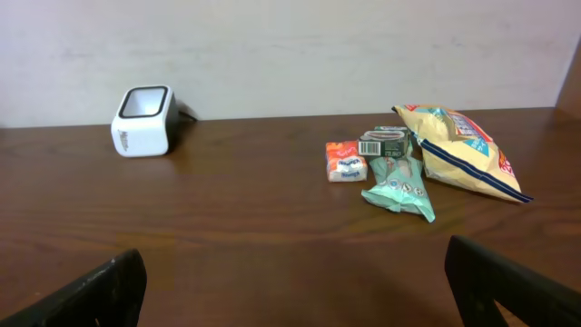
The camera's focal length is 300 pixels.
The green packet near (398, 194) lies ahead of the gripper tips, along the gripper axis, by 221 millimetres.
The range from the camera to the yellow chip bag near (467, 163) is 348 millimetres.
Seen from the wrist camera, the green packet near (398, 194) is offset from the fingertips by 125 millimetres to the right.
